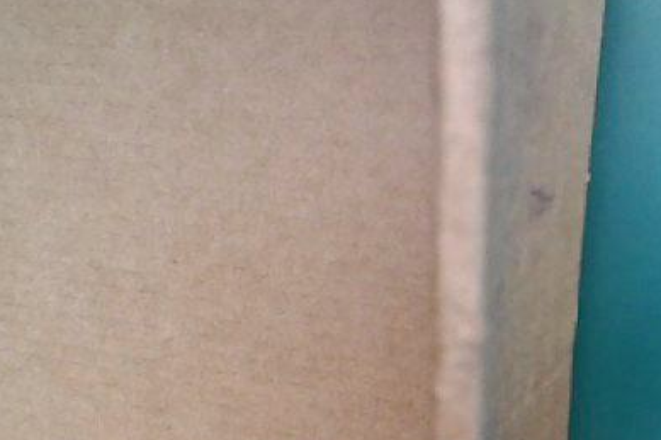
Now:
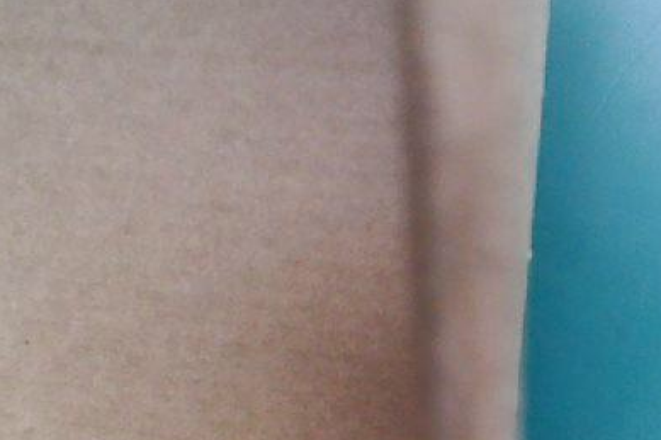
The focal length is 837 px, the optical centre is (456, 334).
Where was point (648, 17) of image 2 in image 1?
out of view
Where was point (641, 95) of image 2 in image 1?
out of view
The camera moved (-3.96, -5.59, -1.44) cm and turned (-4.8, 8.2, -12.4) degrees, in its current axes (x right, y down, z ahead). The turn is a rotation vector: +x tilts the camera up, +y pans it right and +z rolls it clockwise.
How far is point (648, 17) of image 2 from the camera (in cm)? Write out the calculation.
Match in image 1: out of view, so can't triangulate
Depth ≈ 17.1 cm
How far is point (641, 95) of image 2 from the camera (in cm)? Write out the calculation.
Match in image 1: out of view, so can't triangulate
Depth ≈ 17.5 cm
